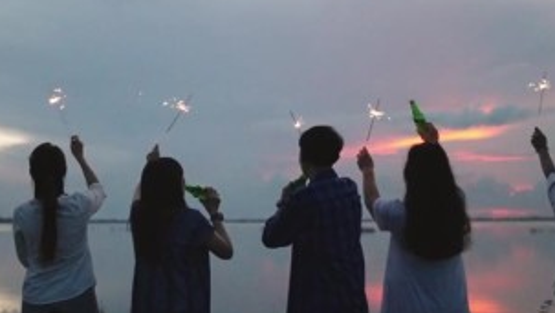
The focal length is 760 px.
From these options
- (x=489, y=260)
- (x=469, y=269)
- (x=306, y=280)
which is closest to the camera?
(x=306, y=280)

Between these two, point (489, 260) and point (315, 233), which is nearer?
point (315, 233)

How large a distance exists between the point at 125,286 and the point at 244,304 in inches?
295

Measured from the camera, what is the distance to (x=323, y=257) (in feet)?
15.6

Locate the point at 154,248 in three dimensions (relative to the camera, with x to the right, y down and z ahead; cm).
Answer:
(-77, 57, 472)

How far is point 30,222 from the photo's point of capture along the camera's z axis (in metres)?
4.76

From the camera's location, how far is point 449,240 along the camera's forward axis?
477cm

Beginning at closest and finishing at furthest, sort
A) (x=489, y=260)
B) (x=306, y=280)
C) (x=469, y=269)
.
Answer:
1. (x=306, y=280)
2. (x=469, y=269)
3. (x=489, y=260)

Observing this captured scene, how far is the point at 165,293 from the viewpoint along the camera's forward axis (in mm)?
4735

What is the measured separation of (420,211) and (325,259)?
0.65m

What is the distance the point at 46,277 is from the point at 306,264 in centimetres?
165

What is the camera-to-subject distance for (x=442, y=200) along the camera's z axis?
4.80m

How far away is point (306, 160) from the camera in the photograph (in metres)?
4.93

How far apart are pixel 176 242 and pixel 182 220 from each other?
142 millimetres

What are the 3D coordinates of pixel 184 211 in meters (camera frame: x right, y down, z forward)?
(-0.60, 0.35, 4.81)

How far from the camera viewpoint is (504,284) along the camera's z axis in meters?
32.8

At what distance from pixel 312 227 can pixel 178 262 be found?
2.83 feet

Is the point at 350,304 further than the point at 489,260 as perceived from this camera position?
No

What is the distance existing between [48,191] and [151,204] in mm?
673

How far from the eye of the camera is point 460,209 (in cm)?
488

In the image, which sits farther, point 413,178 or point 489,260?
point 489,260

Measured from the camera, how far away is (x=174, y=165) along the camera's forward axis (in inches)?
190

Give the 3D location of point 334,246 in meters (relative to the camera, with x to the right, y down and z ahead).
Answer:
(0.34, 0.55, 4.76)
